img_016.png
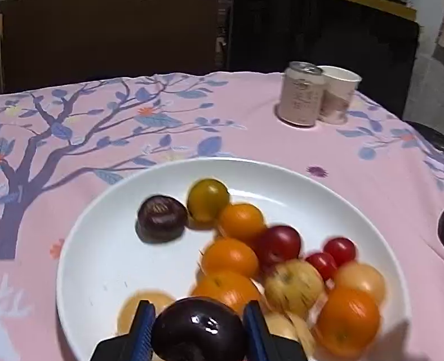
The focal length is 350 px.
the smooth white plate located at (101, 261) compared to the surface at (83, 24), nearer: The smooth white plate located at (101, 261)
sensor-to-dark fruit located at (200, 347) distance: 97 millimeters
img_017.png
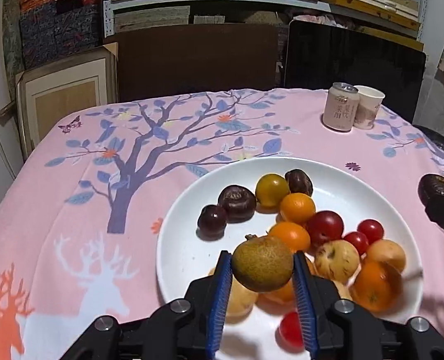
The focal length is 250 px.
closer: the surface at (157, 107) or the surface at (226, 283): The surface at (226, 283)
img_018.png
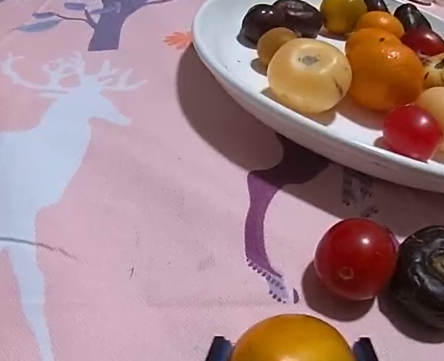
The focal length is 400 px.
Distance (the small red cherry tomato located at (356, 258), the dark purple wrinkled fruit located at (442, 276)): 35 millimeters
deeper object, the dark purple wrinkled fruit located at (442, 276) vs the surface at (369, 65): The surface at (369, 65)
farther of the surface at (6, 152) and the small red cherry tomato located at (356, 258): The surface at (6, 152)
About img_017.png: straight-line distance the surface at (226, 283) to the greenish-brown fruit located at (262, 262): 18 millimeters
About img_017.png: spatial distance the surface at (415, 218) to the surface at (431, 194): 209 millimeters
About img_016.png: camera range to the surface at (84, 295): 211 millimeters
